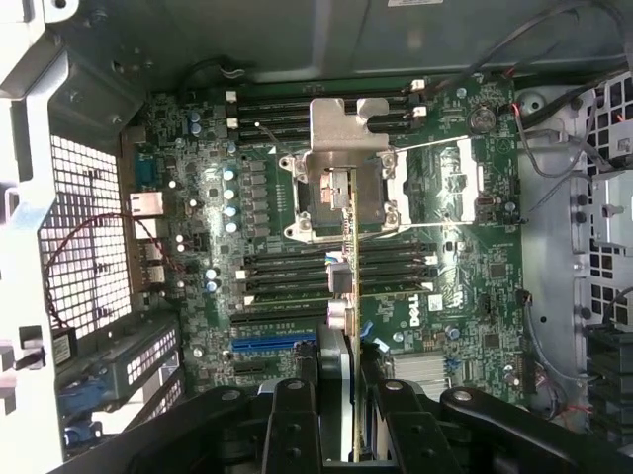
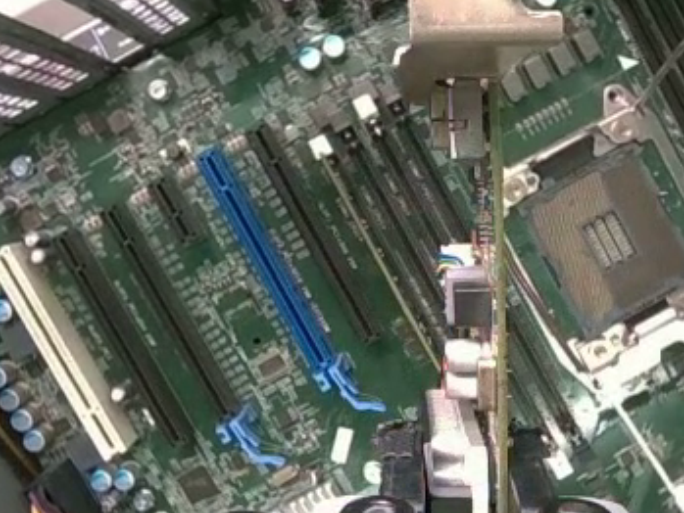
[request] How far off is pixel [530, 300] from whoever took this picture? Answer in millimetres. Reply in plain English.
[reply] Roughly 287 millimetres.
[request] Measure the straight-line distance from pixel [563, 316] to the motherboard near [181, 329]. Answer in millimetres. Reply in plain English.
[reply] It comes to 144 millimetres.
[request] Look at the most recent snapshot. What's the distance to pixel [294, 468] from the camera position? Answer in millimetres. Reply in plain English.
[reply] Estimated at 300 millimetres.
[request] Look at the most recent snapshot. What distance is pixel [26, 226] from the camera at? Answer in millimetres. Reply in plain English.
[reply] 298 millimetres, roughly.
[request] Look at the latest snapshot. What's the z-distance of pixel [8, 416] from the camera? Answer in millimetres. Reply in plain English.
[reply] Its depth is about 303 millimetres.
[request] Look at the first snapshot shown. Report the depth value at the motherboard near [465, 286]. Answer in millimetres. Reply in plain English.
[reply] I'd say 320 millimetres.
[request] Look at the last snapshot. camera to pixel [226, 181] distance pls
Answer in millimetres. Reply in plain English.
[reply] About 285 millimetres.
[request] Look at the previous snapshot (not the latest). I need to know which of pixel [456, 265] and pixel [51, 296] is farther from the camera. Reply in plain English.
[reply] Pixel [456, 265] is the farther one.
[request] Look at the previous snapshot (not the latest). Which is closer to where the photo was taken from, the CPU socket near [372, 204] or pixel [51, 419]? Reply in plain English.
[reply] Pixel [51, 419] is closest.
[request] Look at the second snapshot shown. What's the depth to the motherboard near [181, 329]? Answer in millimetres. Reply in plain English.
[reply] About 297 millimetres from the camera.
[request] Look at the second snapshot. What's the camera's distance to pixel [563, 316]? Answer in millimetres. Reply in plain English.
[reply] Depth: 287 millimetres.
